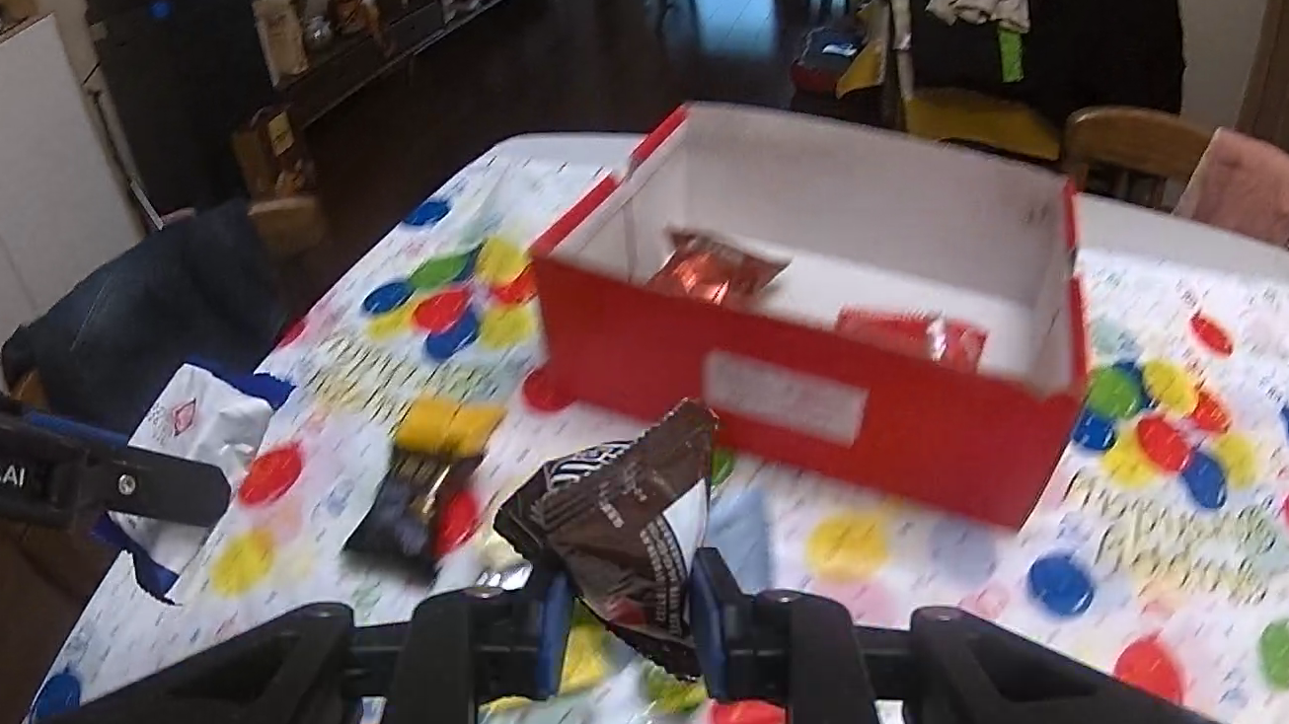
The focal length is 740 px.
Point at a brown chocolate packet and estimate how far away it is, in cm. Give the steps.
Location: (629, 527)
Opposite edges: (535, 527), (702, 540)
Size in pixels = √((702 − 535)² + (540 − 527)²) = 168 px
Physical size ≈ 2.9 cm
Distance from the camera = focal length × physical size / size in pixels = 740 × 2.9 / 168 = 12.8 cm
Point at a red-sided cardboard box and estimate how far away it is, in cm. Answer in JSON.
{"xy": [881, 219], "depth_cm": 49.3}
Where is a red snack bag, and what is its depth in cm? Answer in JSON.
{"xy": [952, 335], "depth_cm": 42.0}
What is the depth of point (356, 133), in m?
2.649
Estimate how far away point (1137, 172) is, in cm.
73.8
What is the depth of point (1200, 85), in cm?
155.9
